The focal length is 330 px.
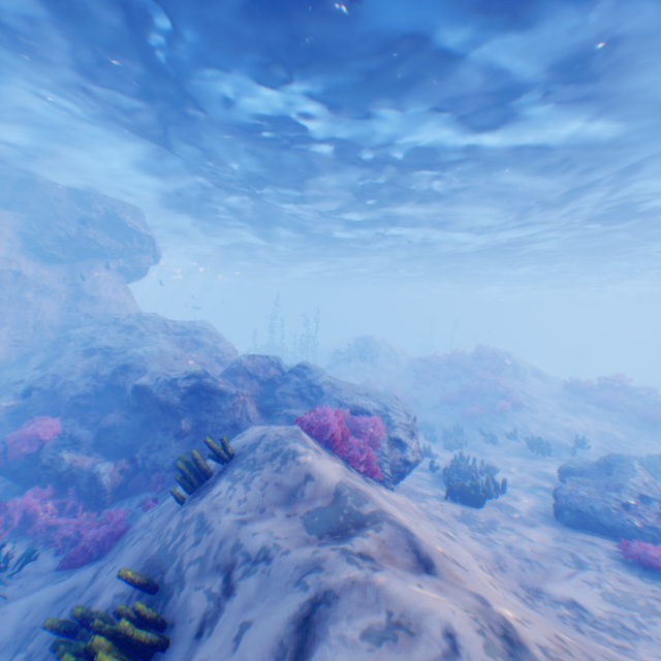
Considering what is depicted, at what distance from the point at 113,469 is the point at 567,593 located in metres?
10.5

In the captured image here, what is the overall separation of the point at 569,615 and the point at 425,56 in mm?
12251

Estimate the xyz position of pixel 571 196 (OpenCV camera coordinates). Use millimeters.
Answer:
(12382, -6867, 16969)

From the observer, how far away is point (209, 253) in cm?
3675

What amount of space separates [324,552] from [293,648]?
950mm

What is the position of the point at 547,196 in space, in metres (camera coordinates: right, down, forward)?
(11.27, -6.93, 17.12)

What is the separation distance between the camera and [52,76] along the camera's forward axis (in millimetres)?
10289

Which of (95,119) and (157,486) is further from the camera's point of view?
(95,119)

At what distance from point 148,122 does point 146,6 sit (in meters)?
5.29

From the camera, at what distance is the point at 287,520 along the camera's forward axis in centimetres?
455

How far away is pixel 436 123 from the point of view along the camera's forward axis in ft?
38.0

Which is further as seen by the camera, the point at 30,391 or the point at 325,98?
the point at 30,391

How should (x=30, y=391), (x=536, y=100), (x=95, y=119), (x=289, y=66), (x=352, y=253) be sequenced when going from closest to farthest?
1. (x=289, y=66)
2. (x=536, y=100)
3. (x=30, y=391)
4. (x=95, y=119)
5. (x=352, y=253)

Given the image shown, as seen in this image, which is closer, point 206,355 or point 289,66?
point 289,66

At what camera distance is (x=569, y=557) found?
6.79 meters

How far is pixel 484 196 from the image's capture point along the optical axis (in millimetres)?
17547

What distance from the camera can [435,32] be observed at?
317 inches

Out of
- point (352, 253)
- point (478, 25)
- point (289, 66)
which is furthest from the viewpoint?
point (352, 253)

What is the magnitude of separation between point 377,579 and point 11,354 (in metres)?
20.5

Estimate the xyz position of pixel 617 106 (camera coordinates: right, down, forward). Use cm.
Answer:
(891, -695, 1027)

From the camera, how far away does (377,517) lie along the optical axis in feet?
14.8

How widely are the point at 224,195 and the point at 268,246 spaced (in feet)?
40.5

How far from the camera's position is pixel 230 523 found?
15.4ft
